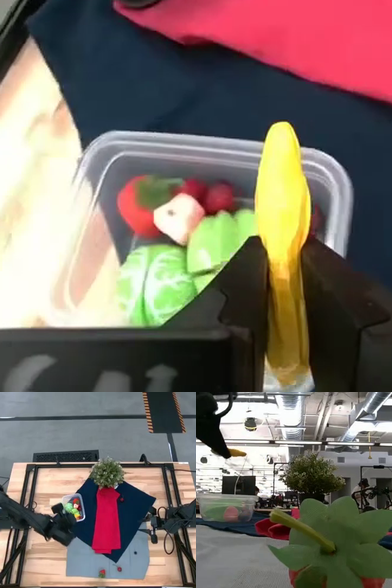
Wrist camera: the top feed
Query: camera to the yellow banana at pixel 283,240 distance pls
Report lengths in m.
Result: 0.096 meters
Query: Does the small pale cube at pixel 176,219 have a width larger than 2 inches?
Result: no
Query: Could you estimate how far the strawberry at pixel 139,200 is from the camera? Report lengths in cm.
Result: 24.9 centimeters
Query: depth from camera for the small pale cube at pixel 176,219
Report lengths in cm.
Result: 23.1 centimeters
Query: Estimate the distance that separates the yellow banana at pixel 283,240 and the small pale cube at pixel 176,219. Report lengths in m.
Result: 0.144 meters
